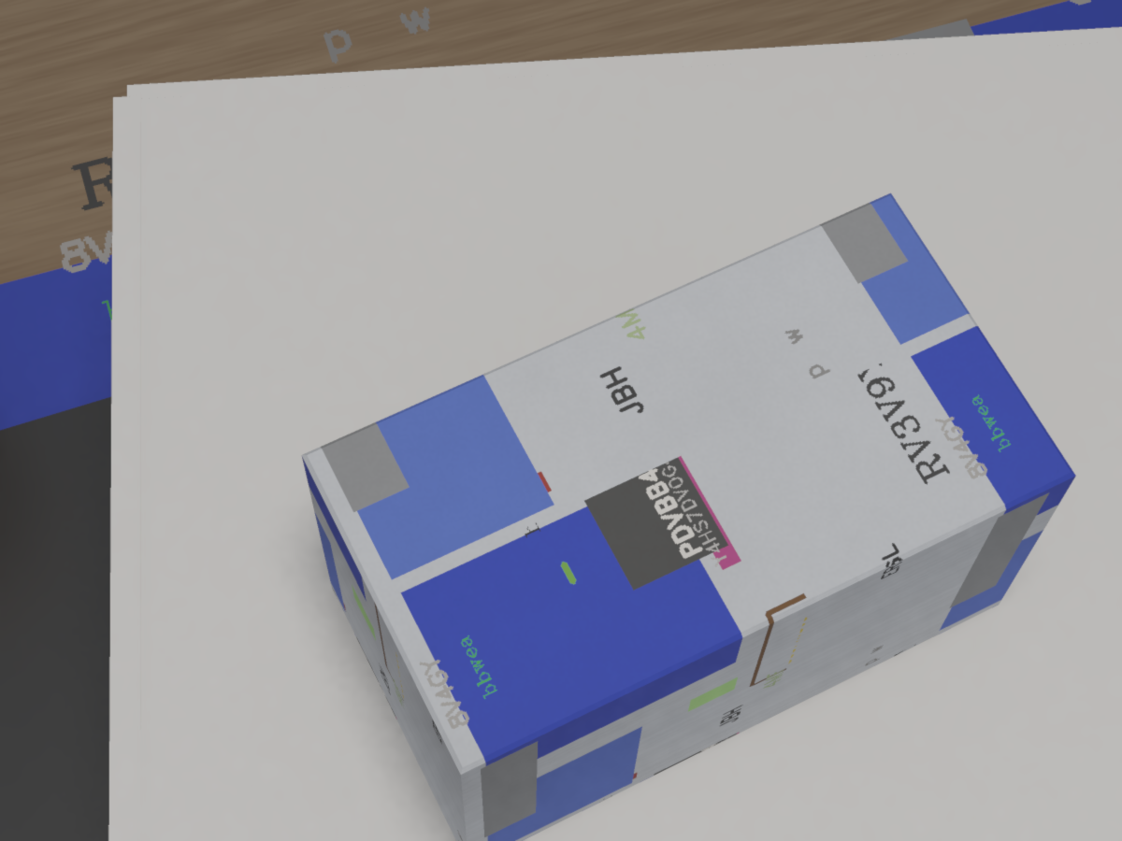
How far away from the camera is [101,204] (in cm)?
68.9

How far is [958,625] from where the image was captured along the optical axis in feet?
1.481

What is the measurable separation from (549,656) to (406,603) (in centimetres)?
2.7

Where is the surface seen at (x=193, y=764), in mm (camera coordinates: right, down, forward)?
(-74, 70, 436)

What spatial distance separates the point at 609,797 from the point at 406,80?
177mm

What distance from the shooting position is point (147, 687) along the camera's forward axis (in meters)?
0.443

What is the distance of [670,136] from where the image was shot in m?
0.500

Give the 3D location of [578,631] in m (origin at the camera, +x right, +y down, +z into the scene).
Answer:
(0.003, 0.037, 0.375)

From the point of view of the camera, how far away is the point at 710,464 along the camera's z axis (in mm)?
389

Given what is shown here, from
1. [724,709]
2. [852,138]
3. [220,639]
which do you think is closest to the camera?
[724,709]

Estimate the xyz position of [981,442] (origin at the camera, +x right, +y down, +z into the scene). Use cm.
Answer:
(7.6, 0.4, 39.1)

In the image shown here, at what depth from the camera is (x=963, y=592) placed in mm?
428

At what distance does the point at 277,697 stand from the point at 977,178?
199 mm

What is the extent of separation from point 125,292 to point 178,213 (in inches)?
0.90

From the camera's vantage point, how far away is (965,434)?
1.286 feet

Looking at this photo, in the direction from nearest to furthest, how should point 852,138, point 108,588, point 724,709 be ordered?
point 724,709, point 852,138, point 108,588

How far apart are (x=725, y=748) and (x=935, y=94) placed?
0.549 ft

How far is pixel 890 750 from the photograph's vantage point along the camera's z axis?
440 mm

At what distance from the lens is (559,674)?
0.372 meters

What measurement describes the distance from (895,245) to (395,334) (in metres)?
0.122

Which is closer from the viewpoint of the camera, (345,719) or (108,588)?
(345,719)

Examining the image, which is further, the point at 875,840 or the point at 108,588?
the point at 108,588
